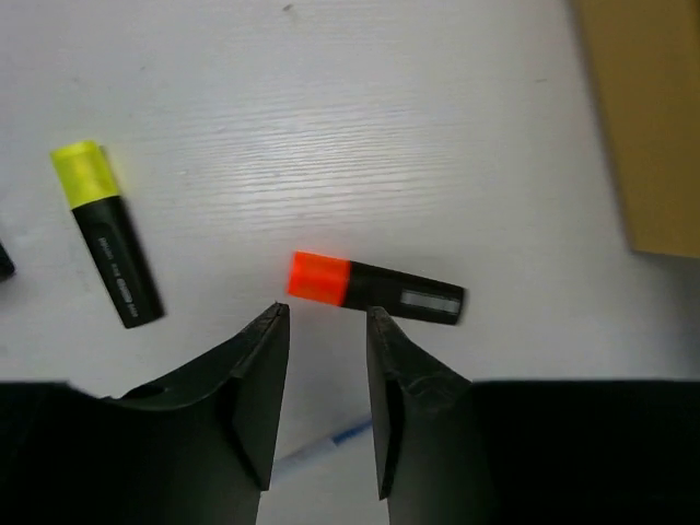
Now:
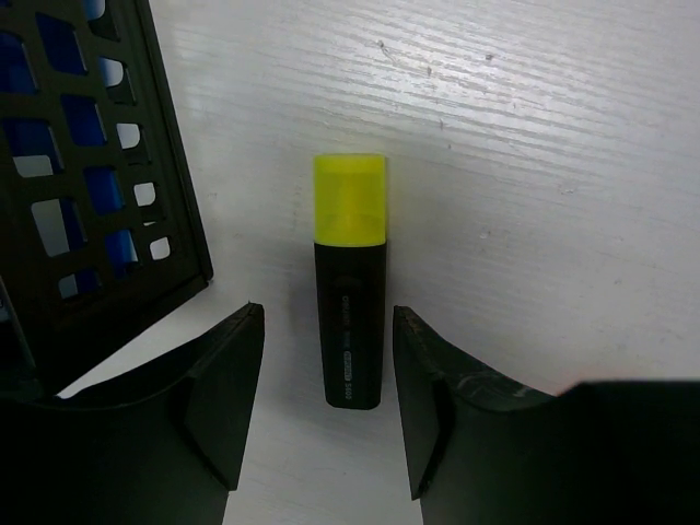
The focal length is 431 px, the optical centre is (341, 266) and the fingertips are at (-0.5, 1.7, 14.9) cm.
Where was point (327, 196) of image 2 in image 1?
[67, 173]
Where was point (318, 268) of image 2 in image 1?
[79, 225]
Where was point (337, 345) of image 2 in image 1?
[110, 275]
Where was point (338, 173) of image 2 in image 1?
[68, 156]
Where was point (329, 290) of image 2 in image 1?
[89, 237]
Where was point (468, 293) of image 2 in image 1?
[189, 215]
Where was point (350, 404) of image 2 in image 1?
[139, 320]
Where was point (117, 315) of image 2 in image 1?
out of view
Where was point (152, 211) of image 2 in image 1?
out of view
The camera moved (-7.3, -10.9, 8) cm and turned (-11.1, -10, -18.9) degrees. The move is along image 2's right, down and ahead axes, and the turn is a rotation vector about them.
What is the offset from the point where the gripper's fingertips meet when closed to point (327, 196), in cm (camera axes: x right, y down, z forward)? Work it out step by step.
In image 1: (67, 173)
Lens distortion: small
With the camera's turn undone = (67, 173) rotated by (11.1, 10, 18.9) degrees = (202, 20)
Disparity in y = 20 − 196 = -176 px
Pixels from centre = 20 − 266 = -246 px
Depth = (focal length × move down − pixels from centre × move ahead) ÷ disparity = (431 × (-10.9) − (-246) × 8) ÷ (-176) = (-4697.9 − (-1968)) ÷ (-176) = -2729.9 ÷ (-176) = 15.5 cm
Right of the camera = (x − centre x) × depth ÷ focal length = (327 − 341) × 15.5 ÷ 431 = -0.5 cm
Down from the camera = (y − centre y) × depth ÷ focal length = (196 − 266) × 15.5 ÷ 431 = -2.5 cm
From the fingertips = (right, down, depth) − fingertips = (-0.5, -2.5, 15.5) − (-0.5, 1.7, 14.9) = (0.0, -4.2, 0.6) cm
Between the fingers? no
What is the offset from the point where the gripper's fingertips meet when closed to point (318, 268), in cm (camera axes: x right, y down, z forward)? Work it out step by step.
In image 1: (79, 225)
Lens distortion: small
With the camera's turn undone = (79, 225) rotated by (11.1, 10, 18.9) degrees = (200, 76)
Disparity in y = 76 − 268 = -192 px
Pixels from centre = 76 − 266 = -190 px
Depth = (focal length × move down − pixels from centre × move ahead) ÷ disparity = (431 × (-10.9) − (-190) × 8) ÷ (-192) = (-4697.9 − (-1520)) ÷ (-192) = -3177.9 ÷ (-192) = 16.6 cm
Right of the camera = (x − centre x) × depth ÷ focal length = (318 − 341) × 16.6 ÷ 431 = -0.9 cm
Down from the camera = (y − centre y) × depth ÷ focal length = (268 − 266) × 16.6 ÷ 431 = 0.1 cm
From the fingertips = (right, down, depth) − fingertips = (-0.9, 0.1, 16.6) − (-0.5, 1.7, 14.9) = (-0.4, -1.6, 1.7) cm
Between the fingers? no
